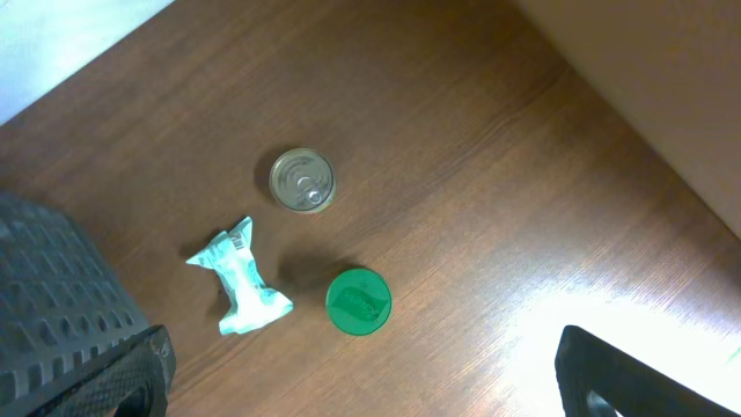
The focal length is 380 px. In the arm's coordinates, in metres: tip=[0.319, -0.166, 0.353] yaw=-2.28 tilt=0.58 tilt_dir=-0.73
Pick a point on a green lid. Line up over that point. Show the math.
Green lid: pixel (359, 294)
Where the gripper would land: (364, 286)
Offset right in the picture ~ -0.005 m
Offset up in the picture ~ -0.008 m
Picture right, in the arm's axes = (cos(yaw), sin(yaw)) = (cos(-2.28), sin(-2.28)) = (-0.651, -0.759)
Picture up, in the arm's axes = (-sin(yaw), cos(yaw)) = (0.759, -0.651)
Move = offset right * picture right + offset up * picture up = -0.005 * (-0.651, -0.759) + (-0.008) * (0.759, -0.651) = (-0.003, 0.009) m
Goal = tip + move = (0.319, -0.166) + (-0.003, 0.009) = (0.316, -0.157) m
Length of the move = sqrt((-0.003)**2 + 0.009**2) = 0.009 m
Lined up to begin with (within 0.02 m)? 0.009 < 0.02, so yes
